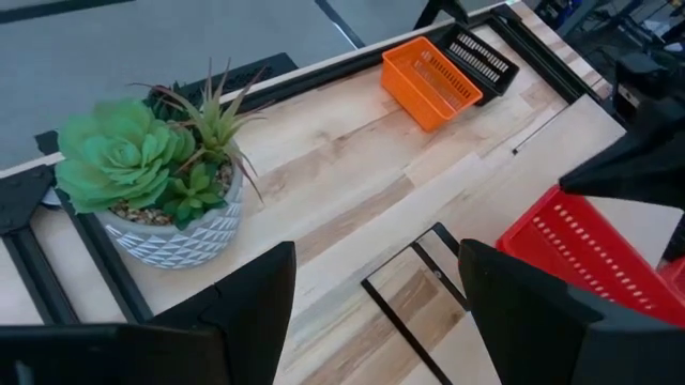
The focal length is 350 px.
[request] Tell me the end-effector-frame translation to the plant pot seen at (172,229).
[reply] 15.3 cm to the left, 6.7 cm down, 16.0 cm forward
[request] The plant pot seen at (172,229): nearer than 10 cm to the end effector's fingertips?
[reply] no
